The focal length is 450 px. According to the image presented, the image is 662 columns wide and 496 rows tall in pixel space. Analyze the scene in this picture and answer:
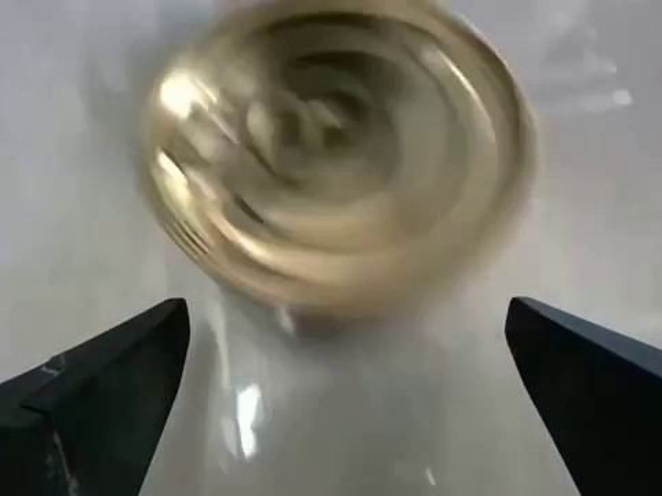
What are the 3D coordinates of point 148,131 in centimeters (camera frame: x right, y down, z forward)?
(-6.2, -4.0, 15.1)

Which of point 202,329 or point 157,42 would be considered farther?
point 157,42

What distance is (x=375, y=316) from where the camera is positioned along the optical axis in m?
0.13

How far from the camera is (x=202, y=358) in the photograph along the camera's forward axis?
12.5 cm

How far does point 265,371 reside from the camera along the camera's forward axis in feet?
0.41

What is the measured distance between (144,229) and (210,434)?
0.212 ft

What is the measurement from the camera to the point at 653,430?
70mm

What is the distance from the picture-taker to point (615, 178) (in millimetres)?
153

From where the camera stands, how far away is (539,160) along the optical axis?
154 millimetres

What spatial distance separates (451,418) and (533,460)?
0.02 meters

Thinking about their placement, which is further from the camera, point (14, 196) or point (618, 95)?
point (618, 95)

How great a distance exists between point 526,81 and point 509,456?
127mm

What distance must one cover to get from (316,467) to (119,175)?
108mm

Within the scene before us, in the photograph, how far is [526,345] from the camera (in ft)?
0.33

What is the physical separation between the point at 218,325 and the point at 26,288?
6.0 cm

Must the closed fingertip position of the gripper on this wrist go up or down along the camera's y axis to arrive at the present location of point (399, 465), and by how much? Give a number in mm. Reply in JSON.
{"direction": "down", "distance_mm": 39}

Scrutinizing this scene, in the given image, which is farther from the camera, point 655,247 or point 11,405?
point 655,247

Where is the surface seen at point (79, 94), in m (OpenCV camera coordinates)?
(-0.090, -0.055, 0.156)

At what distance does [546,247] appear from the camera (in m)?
0.14

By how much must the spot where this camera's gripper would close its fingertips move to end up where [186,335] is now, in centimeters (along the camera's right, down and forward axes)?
(-4.0, 0.2, -0.6)

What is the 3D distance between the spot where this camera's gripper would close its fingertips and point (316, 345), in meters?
0.02

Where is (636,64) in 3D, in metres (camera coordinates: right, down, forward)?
(0.115, -0.069, 0.171)

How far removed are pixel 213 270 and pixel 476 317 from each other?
0.08 meters

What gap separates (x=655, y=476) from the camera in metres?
0.07

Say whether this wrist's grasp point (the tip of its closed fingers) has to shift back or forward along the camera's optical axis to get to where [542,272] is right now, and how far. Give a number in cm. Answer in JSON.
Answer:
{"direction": "forward", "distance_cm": 3.0}

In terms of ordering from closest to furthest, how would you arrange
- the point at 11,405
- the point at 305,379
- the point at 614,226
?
the point at 11,405 < the point at 305,379 < the point at 614,226

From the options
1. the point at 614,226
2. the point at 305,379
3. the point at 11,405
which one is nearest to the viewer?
the point at 11,405
